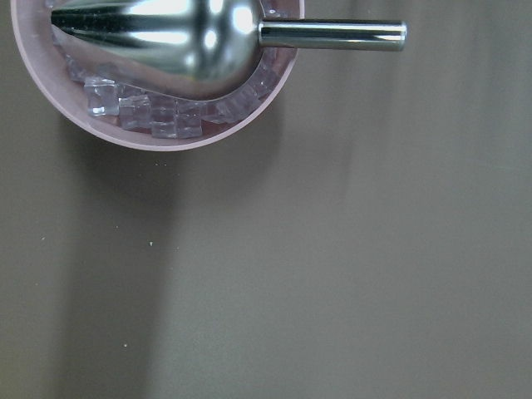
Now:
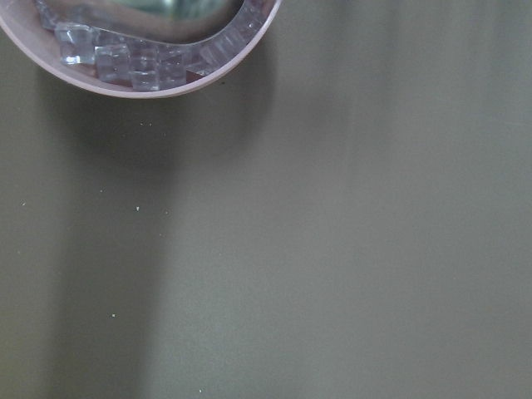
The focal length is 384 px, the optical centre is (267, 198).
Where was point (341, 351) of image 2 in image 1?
[341, 381]
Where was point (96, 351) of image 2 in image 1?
[107, 380]
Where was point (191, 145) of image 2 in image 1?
[203, 184]
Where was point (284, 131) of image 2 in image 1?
[290, 172]
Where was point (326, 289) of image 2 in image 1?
[328, 322]
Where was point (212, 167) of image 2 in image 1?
[222, 205]
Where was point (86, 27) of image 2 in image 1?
[112, 82]
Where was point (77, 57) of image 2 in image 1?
[102, 108]
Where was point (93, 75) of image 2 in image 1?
[115, 123]
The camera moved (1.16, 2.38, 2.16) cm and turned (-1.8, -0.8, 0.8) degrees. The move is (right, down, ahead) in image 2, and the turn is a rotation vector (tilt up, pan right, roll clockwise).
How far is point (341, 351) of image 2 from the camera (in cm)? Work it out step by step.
Same point in image 1: (341, 381)
Lens distortion: small
Without the rotation = (341, 381) rotated by (1.8, 0.8, -0.8) degrees = (348, 366)
Parallax in y = 366 - 351 = 15 px
Pixels from centre = 366 - 198 = 168 px
Depth = (focal length * move down - pixels from centre * move ahead) / parallax = (384 * 2.38 - 168 * 2.16) / 15 = (913.92 - 362.88) / 15 = 551.04 / 15 = 36.7 cm
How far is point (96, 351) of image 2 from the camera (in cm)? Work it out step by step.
Same point in image 1: (107, 380)
Lens distortion: small
Without the rotation = (107, 380) rotated by (1.8, 0.8, -0.8) degrees = (118, 367)
Parallax in x = 118 - 96 = 22 px
Pixels from centre = 118 - 267 = -149 px
Depth = (focal length * move right - pixels from centre * move ahead) / parallax = (384 * 1.16 - (-149) * 2.16) / 22 = (445.44 - (-321.84)) / 22 = 767.28 / 22 = 34.9 cm
